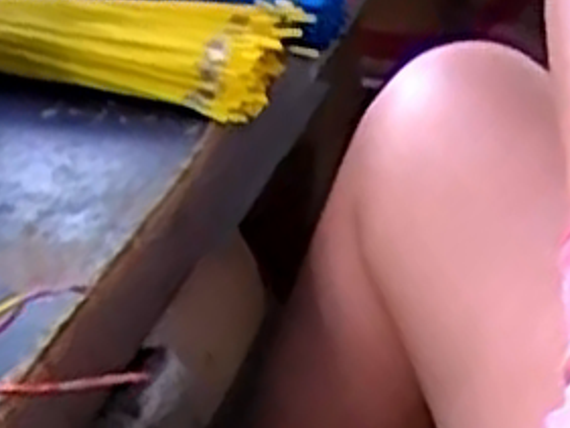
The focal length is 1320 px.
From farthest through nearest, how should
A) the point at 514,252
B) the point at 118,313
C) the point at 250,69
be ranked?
the point at 250,69 → the point at 514,252 → the point at 118,313

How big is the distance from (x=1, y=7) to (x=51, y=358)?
28.8 cm

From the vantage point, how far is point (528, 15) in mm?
1598

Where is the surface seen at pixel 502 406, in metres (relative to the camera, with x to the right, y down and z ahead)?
(0.095, 0.084, 0.586)

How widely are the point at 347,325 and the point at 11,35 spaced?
0.236 m

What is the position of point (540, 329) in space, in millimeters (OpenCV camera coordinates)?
(112, 51, 593)

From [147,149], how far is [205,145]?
0.029m

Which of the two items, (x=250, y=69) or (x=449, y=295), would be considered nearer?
(x=449, y=295)

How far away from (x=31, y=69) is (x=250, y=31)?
117mm

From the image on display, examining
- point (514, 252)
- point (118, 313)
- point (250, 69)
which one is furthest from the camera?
point (250, 69)

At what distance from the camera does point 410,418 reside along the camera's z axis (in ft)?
2.151

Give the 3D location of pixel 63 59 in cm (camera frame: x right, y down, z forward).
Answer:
(-11.6, -8.1, 68.9)

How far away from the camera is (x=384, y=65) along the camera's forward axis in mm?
1493

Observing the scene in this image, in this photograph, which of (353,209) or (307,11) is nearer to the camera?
(353,209)

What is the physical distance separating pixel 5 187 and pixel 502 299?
22.9 cm

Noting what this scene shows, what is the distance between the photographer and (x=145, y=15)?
704 millimetres

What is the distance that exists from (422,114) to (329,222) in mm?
76

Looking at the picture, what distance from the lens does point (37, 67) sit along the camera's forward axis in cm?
68.5

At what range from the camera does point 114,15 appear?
2.318 feet

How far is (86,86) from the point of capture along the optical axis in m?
0.683

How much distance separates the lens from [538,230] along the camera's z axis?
0.601 metres

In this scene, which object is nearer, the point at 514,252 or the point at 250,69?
the point at 514,252

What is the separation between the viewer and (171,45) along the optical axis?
2.276ft
